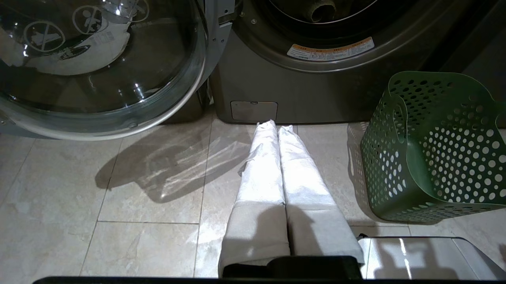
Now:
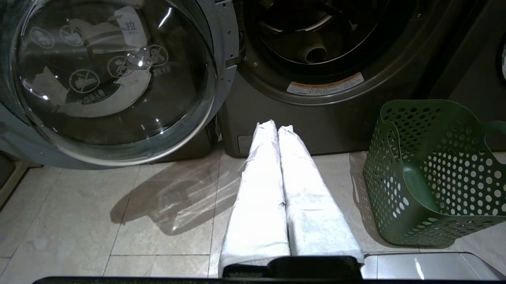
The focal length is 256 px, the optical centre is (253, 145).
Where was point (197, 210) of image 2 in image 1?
[186, 177]
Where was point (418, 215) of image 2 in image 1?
[415, 198]
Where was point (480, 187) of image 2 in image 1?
[481, 169]
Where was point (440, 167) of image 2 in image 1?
[441, 144]
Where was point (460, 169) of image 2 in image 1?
[462, 148]
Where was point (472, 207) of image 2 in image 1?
[468, 188]
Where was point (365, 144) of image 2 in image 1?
[366, 115]
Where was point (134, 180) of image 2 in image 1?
[120, 143]
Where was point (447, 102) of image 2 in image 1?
[461, 76]
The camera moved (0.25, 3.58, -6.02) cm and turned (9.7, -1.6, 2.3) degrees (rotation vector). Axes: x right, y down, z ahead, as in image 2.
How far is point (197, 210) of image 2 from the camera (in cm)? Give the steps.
Match in image 1: (186, 177)
Lens distortion: small
With the camera's turn undone = (186, 177) rotated by (-9.7, 1.6, -2.3) degrees = (194, 225)
Shift in y = 225 − 210 = 15 px
Pixels from centre = 225 − 145 = 80 px
Depth = (focal length × move down − pixels from centre × move ahead) / shift = (256 × 3.58 − 80 × (-6.02)) / 15 = (916.48 − (-481.6)) / 15 = 1398.08 / 15 = 93.2 cm
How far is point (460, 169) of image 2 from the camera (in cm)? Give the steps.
Match in image 1: (462, 148)
Lens distortion: small
With the camera's turn undone = (462, 148) rotated by (-9.7, 1.6, -2.3) degrees = (478, 183)
Shift in x = 478 − 460 = 18 px
Pixels from centre = 478 − 253 = 225 px
Depth = (focal length × move right − pixels from centre × move ahead) / shift = (256 × 0.25 − 225 × (-6.02)) / 18 = (64 − (-1354.5)) / 18 = 1418.5 / 18 = 78.8 cm
